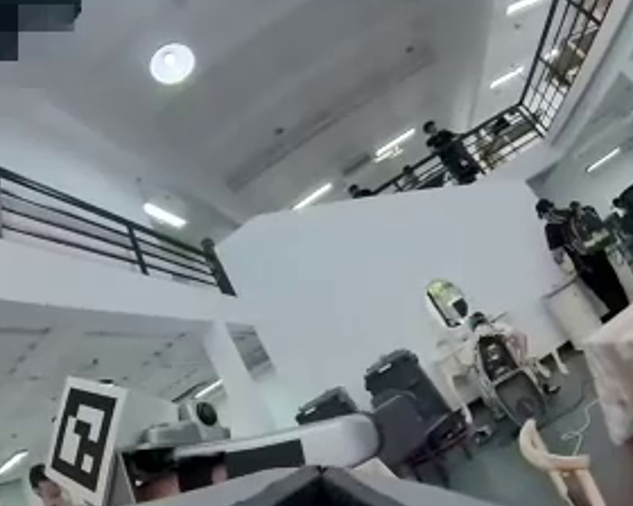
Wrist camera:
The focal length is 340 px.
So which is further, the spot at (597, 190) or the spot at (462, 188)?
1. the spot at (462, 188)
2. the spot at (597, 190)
2.
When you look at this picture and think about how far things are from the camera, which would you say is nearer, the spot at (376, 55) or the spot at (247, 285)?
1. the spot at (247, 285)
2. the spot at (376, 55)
1.
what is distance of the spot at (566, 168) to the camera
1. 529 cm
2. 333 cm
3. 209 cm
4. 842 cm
1.
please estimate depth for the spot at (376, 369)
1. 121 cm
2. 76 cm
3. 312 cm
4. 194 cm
3.
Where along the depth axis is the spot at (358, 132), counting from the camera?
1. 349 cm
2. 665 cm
2.
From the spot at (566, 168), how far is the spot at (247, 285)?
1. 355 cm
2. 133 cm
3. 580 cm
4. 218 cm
3.
